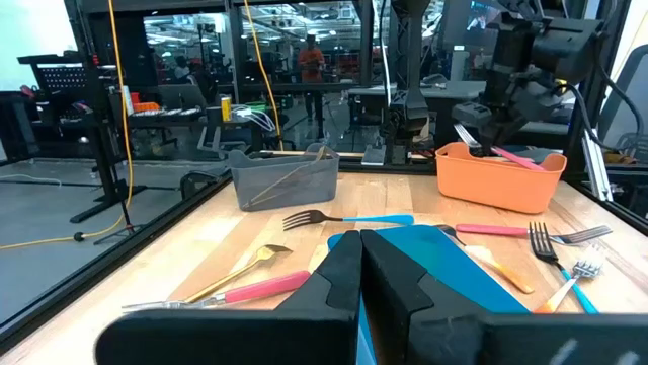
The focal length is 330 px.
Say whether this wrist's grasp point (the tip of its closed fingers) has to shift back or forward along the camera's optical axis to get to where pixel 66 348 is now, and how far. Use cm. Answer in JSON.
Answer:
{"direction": "forward", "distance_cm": 19.1}

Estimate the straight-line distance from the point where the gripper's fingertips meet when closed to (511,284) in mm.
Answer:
345

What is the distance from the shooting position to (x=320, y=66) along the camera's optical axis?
3541 mm

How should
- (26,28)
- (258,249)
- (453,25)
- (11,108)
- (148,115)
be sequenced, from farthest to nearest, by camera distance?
1. (11,108)
2. (26,28)
3. (148,115)
4. (453,25)
5. (258,249)

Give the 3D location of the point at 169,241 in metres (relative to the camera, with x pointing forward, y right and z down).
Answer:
(0.482, -0.233, 0.082)

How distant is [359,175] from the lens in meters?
0.742

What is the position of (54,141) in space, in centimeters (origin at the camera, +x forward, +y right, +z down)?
(369.3, -310.7, -51.1)

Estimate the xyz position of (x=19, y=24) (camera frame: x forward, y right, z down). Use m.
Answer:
(2.928, -2.760, -1.449)

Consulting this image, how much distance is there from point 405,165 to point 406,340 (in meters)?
0.711

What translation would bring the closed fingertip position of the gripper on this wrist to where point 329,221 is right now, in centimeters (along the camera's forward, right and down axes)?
(42.3, -0.6, 3.8)

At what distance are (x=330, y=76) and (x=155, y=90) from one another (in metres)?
1.812

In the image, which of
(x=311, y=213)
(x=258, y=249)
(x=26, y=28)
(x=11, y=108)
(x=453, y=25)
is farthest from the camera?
(x=11, y=108)

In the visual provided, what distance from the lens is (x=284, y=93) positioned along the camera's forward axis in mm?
3457

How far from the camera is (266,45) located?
3514 millimetres

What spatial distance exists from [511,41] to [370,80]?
0.803m

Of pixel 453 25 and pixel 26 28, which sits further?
pixel 26 28

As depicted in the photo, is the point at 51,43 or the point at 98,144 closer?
the point at 98,144

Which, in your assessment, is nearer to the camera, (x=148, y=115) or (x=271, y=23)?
(x=148, y=115)

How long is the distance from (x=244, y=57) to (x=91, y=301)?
3481 millimetres

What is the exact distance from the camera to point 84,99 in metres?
2.048

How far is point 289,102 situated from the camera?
11.528 ft

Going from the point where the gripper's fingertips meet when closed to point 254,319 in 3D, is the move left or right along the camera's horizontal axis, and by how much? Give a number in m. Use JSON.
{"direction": "left", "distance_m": 0.018}

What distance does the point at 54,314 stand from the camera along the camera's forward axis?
34.0 centimetres

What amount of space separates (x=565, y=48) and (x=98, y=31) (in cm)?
420.7

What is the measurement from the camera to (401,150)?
0.738 m

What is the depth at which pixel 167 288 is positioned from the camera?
379mm

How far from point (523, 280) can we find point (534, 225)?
0.162m
